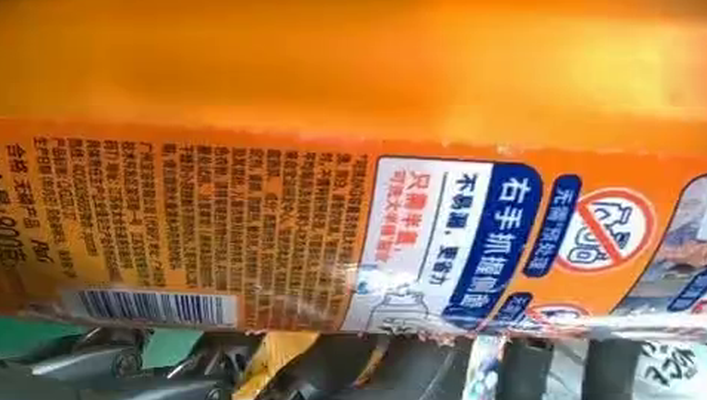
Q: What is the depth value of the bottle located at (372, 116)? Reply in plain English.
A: The estimated depth of the bottle located at (372, 116) from the camera is 9.0 centimetres.
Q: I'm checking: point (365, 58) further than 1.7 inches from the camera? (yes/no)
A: Yes
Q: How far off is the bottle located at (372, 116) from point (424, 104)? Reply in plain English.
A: Measured point to point, point (424, 104) and the bottle located at (372, 116) are 0.7 centimetres apart.
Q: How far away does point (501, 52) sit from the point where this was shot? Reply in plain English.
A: Point (501, 52) sits 9.4 centimetres from the camera.
